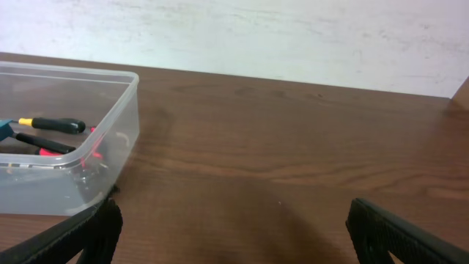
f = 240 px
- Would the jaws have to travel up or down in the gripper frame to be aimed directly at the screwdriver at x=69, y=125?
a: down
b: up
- a: down
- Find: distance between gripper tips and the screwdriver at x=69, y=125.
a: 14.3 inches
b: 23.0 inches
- a: 14.3 inches
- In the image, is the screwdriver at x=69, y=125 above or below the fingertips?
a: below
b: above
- b: above
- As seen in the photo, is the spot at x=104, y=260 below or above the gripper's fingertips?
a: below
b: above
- a: below
